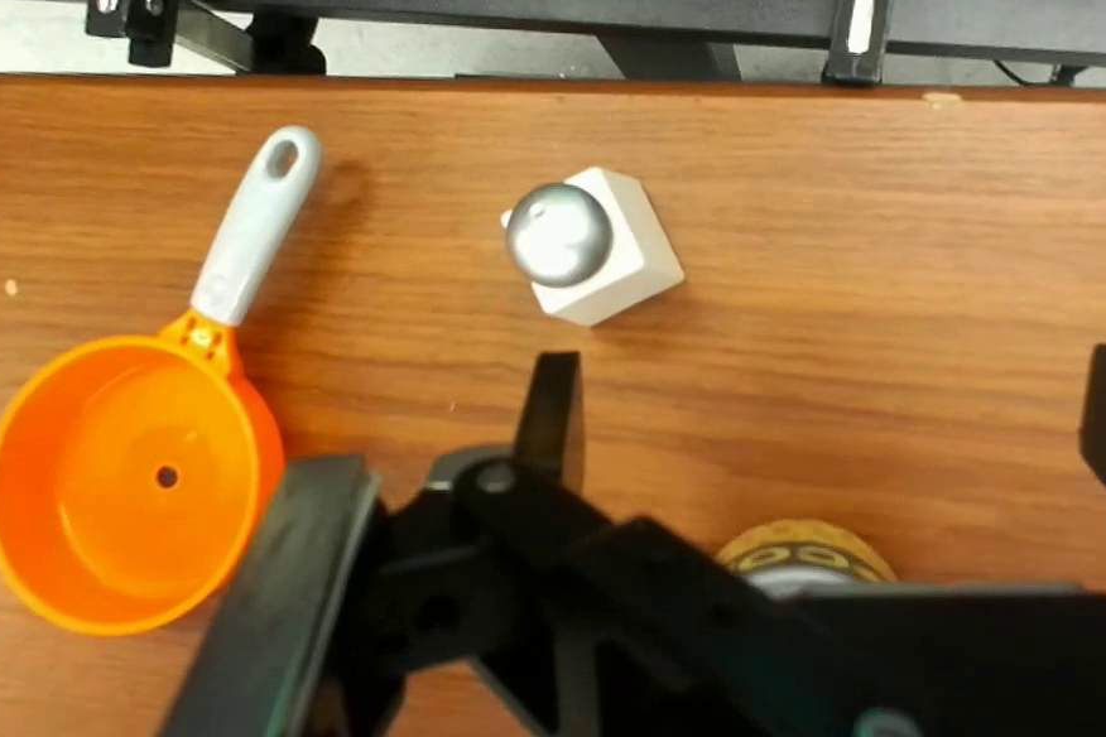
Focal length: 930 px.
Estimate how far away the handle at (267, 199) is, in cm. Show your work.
Real size ≈ 6.5 cm
Endpoints: (207, 318), (305, 127)
Apparent size = √((305 − 207)² + (318 − 127)²) = 215 px
Distance = focal length × real size ÷ apparent size = 930 × 6.5 ÷ 215 = 28.1 cm
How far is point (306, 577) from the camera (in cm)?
9.6
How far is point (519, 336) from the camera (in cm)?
29.5
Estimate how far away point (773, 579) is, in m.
0.225
